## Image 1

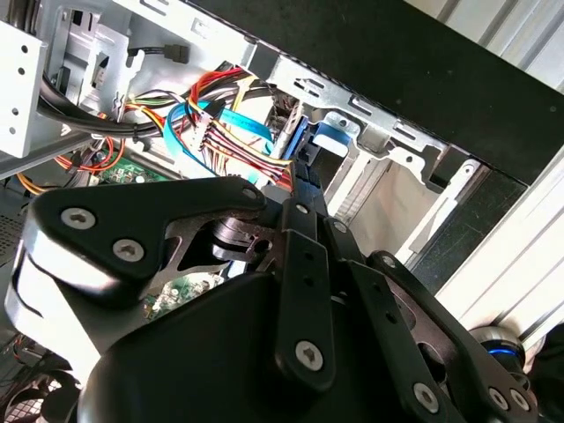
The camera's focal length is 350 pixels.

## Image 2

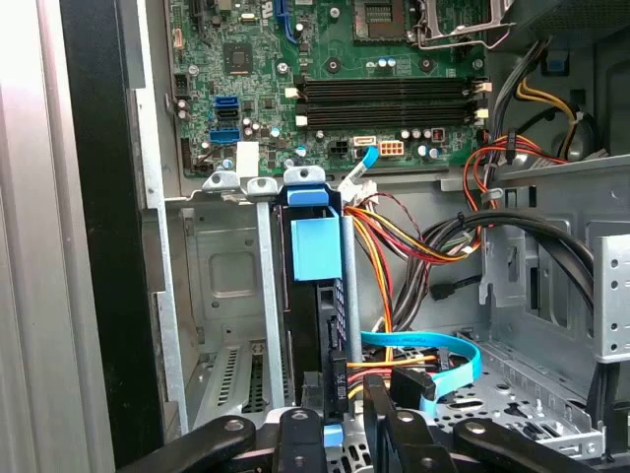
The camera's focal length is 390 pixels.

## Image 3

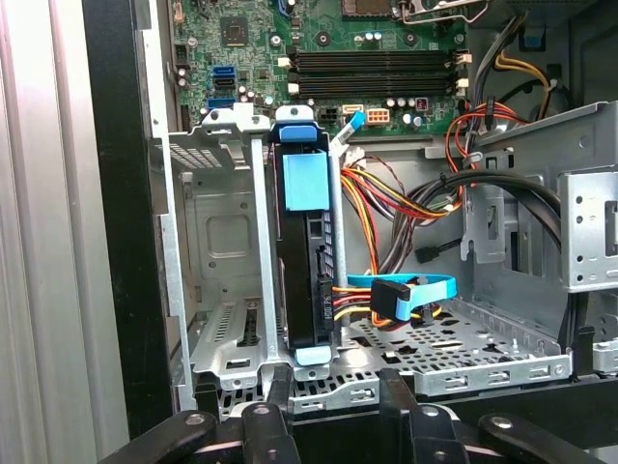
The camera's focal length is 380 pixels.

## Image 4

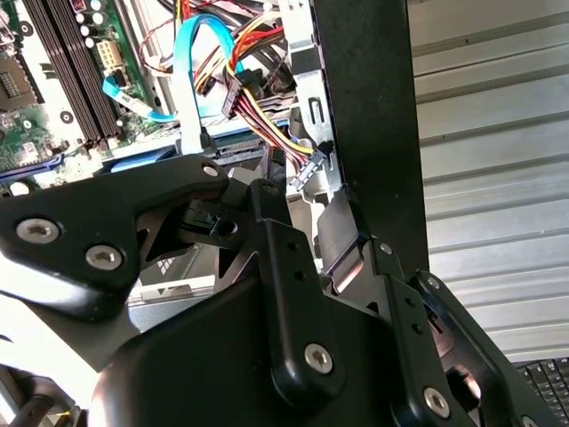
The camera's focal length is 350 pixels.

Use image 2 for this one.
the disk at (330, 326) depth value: 174 millimeters
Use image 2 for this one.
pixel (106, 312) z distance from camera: 140 millimeters
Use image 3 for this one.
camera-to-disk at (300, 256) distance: 184 millimeters
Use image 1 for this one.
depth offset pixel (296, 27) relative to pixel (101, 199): 51 millimeters
